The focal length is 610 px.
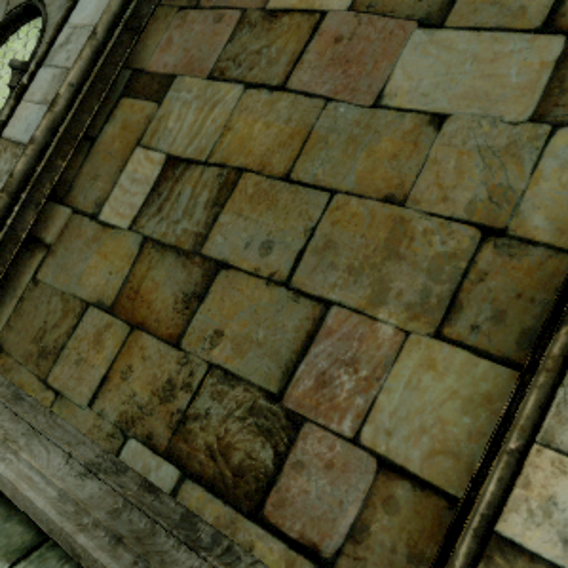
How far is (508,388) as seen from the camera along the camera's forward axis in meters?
2.05

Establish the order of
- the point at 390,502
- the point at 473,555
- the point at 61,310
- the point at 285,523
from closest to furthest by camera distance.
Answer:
1. the point at 473,555
2. the point at 390,502
3. the point at 285,523
4. the point at 61,310

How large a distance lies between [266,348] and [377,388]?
24.8 inches

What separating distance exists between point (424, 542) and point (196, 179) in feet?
7.85

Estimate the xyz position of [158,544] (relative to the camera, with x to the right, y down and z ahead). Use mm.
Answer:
(-521, 1116, 2609)

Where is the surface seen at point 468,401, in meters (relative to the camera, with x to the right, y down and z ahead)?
(0.68, 0.43, 2.12)

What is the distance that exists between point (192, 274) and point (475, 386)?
1708 millimetres

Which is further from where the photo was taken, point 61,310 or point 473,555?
point 61,310

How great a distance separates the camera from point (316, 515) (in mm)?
2297

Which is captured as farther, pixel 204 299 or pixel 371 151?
pixel 204 299

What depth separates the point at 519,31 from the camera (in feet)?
8.97

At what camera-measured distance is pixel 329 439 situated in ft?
7.91

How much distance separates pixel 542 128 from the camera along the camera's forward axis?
2.45 m

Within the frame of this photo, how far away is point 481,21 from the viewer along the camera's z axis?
9.49 feet

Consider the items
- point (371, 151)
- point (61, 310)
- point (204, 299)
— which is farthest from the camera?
point (61, 310)

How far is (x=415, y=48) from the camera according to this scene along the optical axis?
10.1 ft

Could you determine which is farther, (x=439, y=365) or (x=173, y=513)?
(x=173, y=513)

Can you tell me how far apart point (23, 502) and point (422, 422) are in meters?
1.90

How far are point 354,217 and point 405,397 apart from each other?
93 centimetres

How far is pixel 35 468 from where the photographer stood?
3.14 metres

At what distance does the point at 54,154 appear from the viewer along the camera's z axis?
454 centimetres

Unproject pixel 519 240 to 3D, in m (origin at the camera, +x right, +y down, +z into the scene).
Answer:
(0.92, -0.17, 2.28)

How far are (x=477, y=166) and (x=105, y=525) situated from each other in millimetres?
2213
